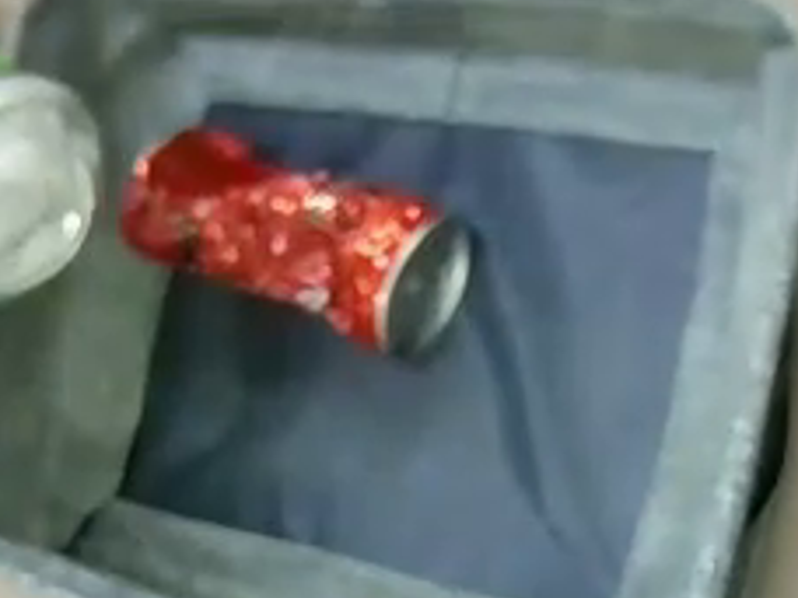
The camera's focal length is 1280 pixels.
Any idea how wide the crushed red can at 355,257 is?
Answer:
Approx. 2 in.
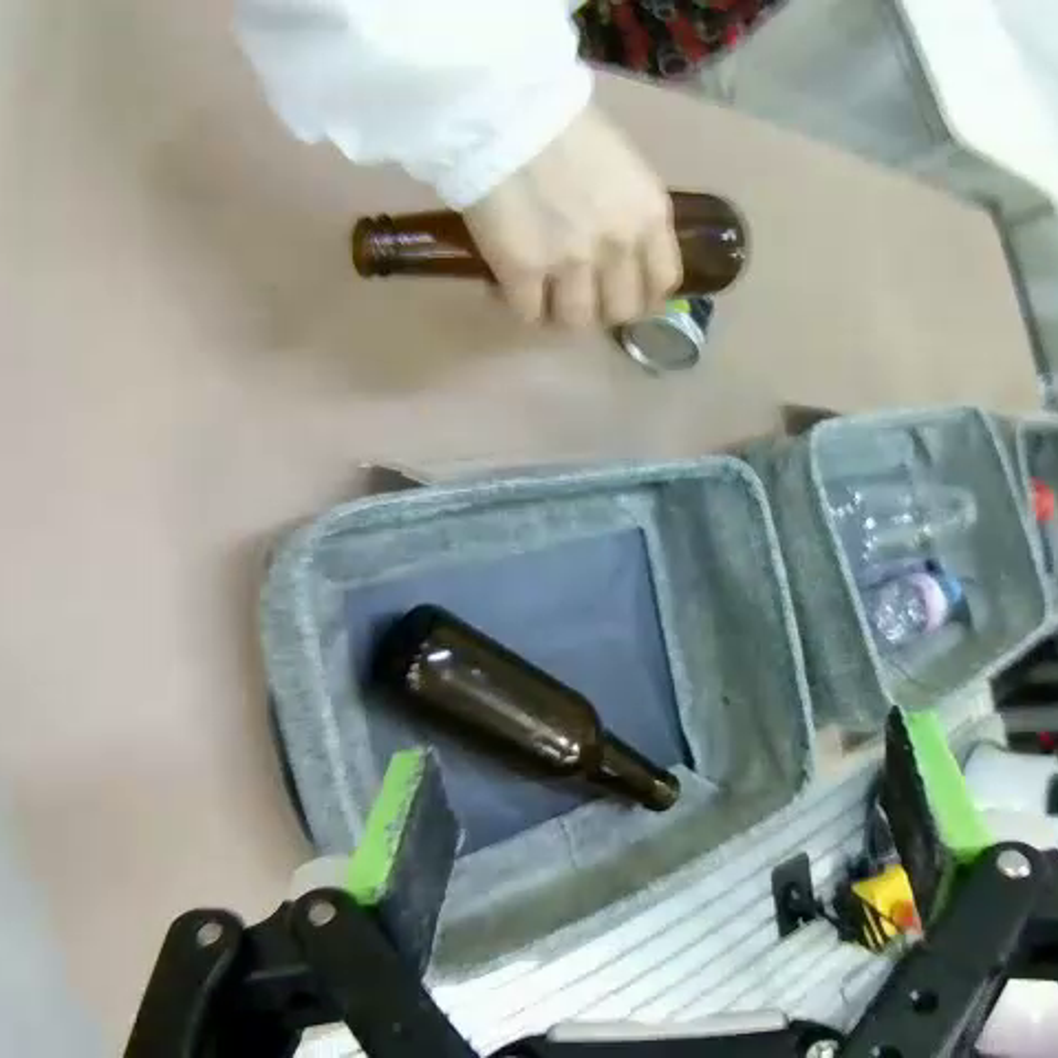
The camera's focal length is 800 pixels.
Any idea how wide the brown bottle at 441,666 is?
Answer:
Approx. 2 in.
